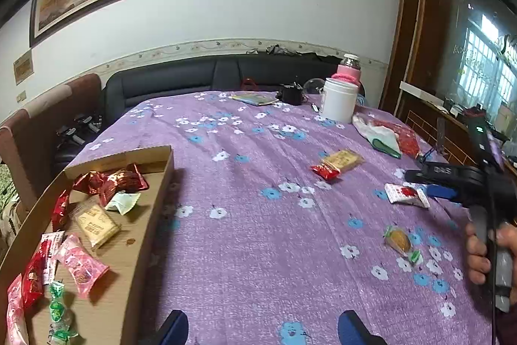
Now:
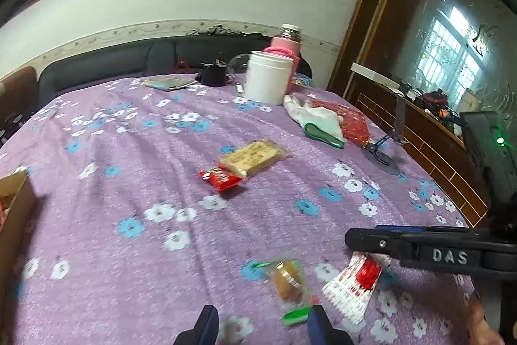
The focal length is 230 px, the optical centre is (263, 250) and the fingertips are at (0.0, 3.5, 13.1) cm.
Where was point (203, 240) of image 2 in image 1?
[322, 204]
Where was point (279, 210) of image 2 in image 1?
[364, 194]
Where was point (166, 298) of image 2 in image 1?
[305, 232]
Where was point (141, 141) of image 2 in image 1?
[258, 141]
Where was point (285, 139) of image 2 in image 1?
[360, 150]
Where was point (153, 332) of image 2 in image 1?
[300, 249]
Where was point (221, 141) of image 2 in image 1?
[317, 148]
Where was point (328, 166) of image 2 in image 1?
[391, 170]
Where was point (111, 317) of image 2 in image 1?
[268, 240]
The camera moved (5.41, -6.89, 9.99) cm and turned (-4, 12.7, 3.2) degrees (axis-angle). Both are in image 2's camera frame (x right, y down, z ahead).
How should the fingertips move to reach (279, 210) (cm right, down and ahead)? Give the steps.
Same point in image 1: (364, 194)
Lens distortion: too large to triangulate
Estimated depth: about 21.1 cm
Right of the camera = (x - centre x) * depth / focal length = (279 - 263) * 21.1 / 230 = 1.5 cm
Down from the camera = (y - centre y) * depth / focal length = (210 - 250) * 21.1 / 230 = -3.7 cm
Offset = (right, down, depth) - fingertips = (1.5, -3.7, 21.1) - (0.0, 3.5, 13.1) = (1.5, -7.2, 8.0) cm
Is that point where the fingertips would close? no
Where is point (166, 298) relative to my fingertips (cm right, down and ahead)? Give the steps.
Same point in image 1: (305, 232)
Lens distortion: too large to triangulate
Estimated depth: about 14.1 cm
Right of the camera: about -6.5 cm
Down from the camera: about 3.2 cm
Offset = (right, down, depth) - fingertips = (-6.5, 3.2, 14.1) - (0.0, 3.5, 13.1) = (-6.5, -0.3, 1.0) cm
Is that point where the fingertips would close? no
